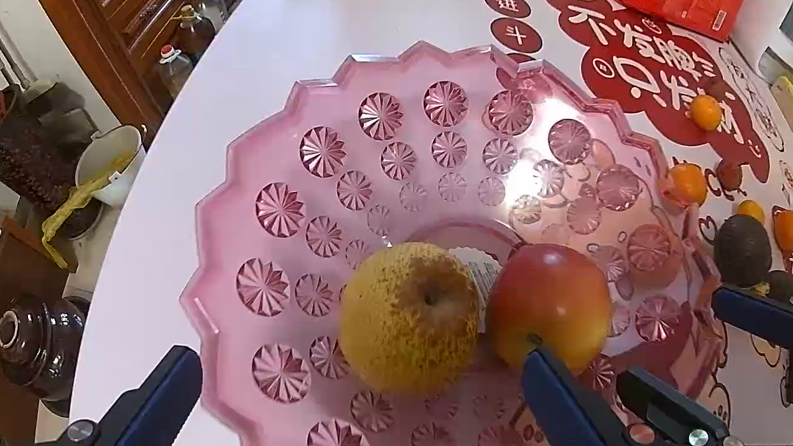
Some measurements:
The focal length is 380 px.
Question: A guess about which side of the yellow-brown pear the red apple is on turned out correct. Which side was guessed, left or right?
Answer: right

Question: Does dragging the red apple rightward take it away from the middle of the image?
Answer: yes

